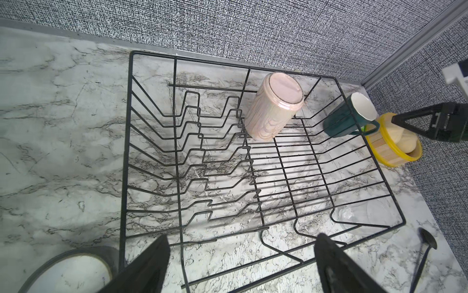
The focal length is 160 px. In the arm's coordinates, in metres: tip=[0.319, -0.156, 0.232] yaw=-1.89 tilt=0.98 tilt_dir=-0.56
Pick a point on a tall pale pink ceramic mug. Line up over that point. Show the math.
Tall pale pink ceramic mug: pixel (278, 101)
Spot straight below the gripper: (195, 239)
Gap right in the picture ≈ 0.098 m
Gap up in the picture ≈ 0.195 m
Picture right, in the arm's axes = (cos(yaw), sin(yaw)) = (cos(-1.89), sin(-1.89)) = (-0.314, -0.949)
Picture up, in the arm's axes = (-sin(yaw), cos(yaw)) = (0.949, -0.314)
Move = gap right × picture right + gap up × picture up = 0.098 × (-0.314, -0.949) + 0.195 × (0.949, -0.314) = (0.154, -0.154) m
Goal = tip + move = (0.319, -0.156) + (0.154, -0.154) = (0.473, -0.310) m
Length of the move = √(0.154² + (-0.154)²) = 0.218 m
Lined up already (within 0.02 m)? 0.218 ≥ 0.02, so no
